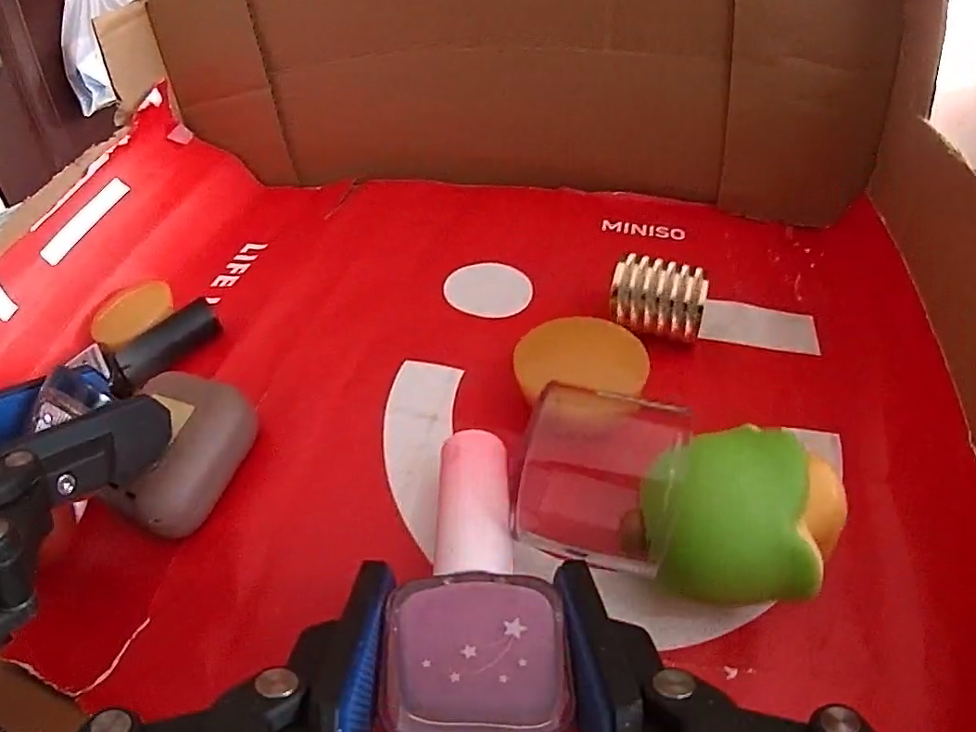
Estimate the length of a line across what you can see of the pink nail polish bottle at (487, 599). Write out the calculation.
Physical span ≈ 3.2 cm
Endpoints: (390, 599), (560, 599)
Span in the image = 560 − 390 = 170 px
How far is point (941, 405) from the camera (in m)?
0.122
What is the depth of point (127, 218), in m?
0.227
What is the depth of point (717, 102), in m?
0.183
